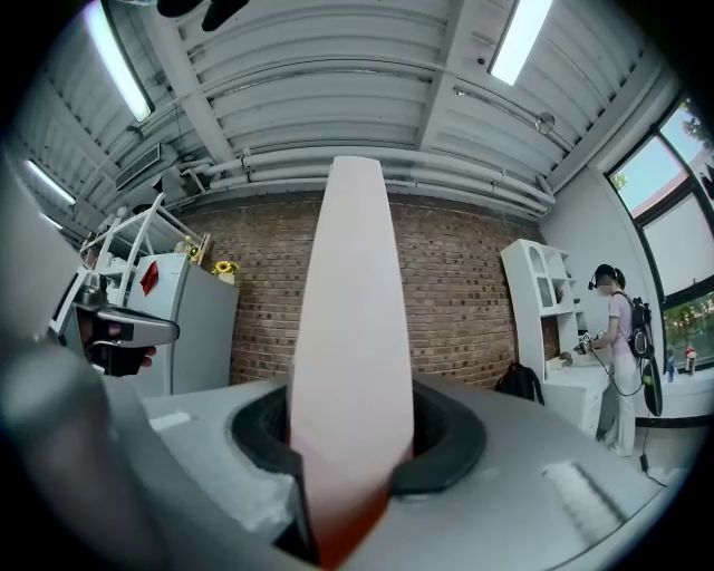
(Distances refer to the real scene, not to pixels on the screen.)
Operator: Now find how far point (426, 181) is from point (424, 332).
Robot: Straight line: 1.39 m.
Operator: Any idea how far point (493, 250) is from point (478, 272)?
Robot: Around 0.39 m.
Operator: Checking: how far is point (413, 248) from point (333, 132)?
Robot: About 1.33 m apart.
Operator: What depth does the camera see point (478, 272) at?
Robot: Estimated at 1.32 m.
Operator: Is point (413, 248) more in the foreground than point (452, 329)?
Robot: no
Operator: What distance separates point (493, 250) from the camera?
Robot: About 1.41 m.
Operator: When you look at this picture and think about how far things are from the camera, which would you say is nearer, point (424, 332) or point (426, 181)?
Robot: Point (424, 332) is nearer the lens.
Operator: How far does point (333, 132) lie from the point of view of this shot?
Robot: Maybe 1.25 m.
